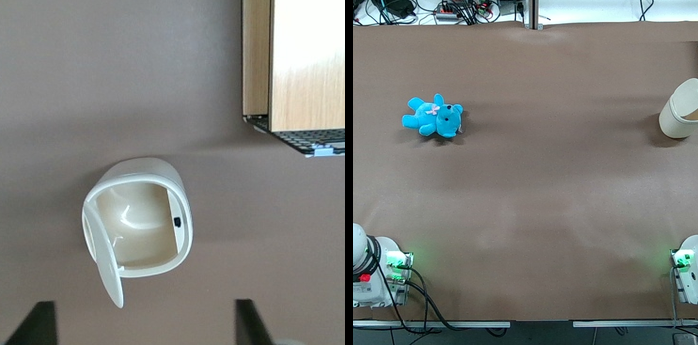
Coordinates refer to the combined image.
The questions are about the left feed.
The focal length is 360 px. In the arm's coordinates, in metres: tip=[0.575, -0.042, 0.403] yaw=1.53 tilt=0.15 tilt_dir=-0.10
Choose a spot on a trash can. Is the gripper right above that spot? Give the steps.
Trash can: pixel (181, 214)
Where the gripper would land: (168, 139)
Offset right in the picture ≈ 0.018 m
Offset up in the picture ≈ -0.073 m
Picture right, in the arm's axes = (cos(yaw), sin(yaw)) = (cos(1.53), sin(1.53)) = (0.041, 0.999)
Picture up, in the arm's axes = (-sin(yaw), cos(yaw)) = (-0.999, 0.041)
Move = offset right * picture right + offset up * picture up = 0.018 * (0.041, 0.999) + (-0.073) * (-0.999, 0.041) = (0.074, 0.015) m
Goal = tip + move = (0.575, -0.042) + (0.074, 0.015) = (0.649, -0.027) m
Distance to move = sqrt(0.074^2 + 0.015^2) = 0.076 m
Lined up (within 0.02 m)? 0.076 >= 0.02, so no
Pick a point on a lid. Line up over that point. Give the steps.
Lid: pixel (106, 271)
Where the gripper would land: (168, 139)
Offset right in the picture ≈ -0.072 m
Offset up in the picture ≈ -0.130 m
Picture right, in the arm's axes = (cos(yaw), sin(yaw)) = (cos(1.53), sin(1.53)) = (0.041, 0.999)
Picture up, in the arm's axes = (-sin(yaw), cos(yaw)) = (-0.999, 0.041)
Move = offset right * picture right + offset up * picture up = -0.072 * (0.041, 0.999) + (-0.130) * (-0.999, 0.041) = (0.127, -0.077) m
Goal = tip + move = (0.575, -0.042) + (0.127, -0.077) = (0.702, -0.119) m
Distance to move = sqrt(0.127^2 + (-0.077)^2) = 0.149 m
Already lined up (within 0.02 m)? 0.149 >= 0.02, so no
